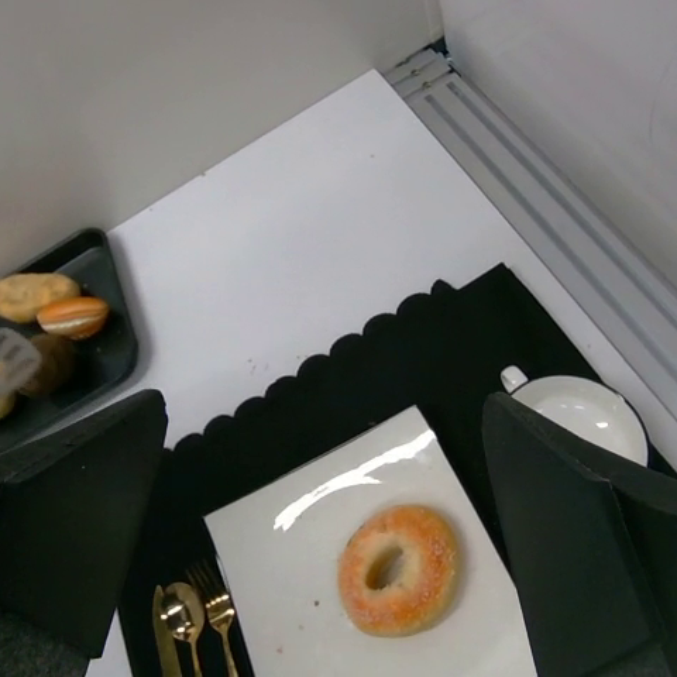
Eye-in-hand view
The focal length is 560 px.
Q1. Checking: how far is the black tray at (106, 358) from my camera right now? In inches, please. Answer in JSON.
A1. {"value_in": 24}

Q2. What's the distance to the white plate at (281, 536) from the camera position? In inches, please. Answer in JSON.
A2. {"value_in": 18}

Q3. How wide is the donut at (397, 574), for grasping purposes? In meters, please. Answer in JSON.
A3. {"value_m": 0.09}

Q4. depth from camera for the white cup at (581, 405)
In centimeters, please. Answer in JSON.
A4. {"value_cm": 41}

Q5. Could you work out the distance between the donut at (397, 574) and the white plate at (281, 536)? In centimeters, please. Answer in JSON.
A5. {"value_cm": 11}

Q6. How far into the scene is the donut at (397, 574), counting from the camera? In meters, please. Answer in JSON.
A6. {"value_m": 0.41}

